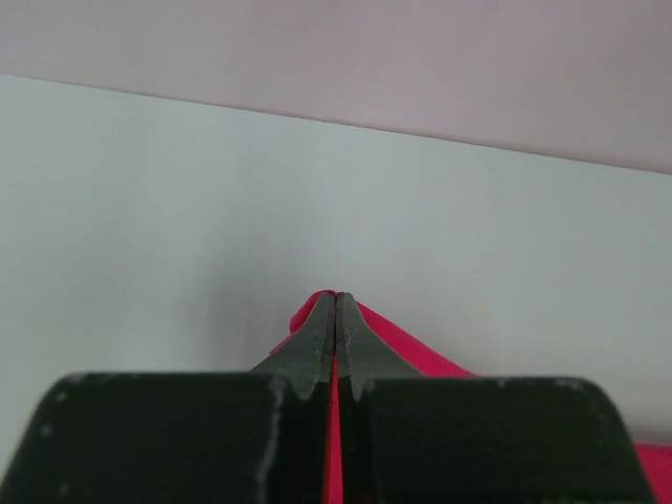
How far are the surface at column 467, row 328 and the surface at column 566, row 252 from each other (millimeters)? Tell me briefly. Just about 109 millimetres.
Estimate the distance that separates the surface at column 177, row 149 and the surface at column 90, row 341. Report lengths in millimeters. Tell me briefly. About 143 millimetres, straight-line.
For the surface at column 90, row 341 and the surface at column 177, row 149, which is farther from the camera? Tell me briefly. The surface at column 177, row 149, it's more distant.
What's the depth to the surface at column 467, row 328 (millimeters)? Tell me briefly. It's about 280 millimetres away.
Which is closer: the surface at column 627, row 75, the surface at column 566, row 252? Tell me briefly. The surface at column 627, row 75 is in front.
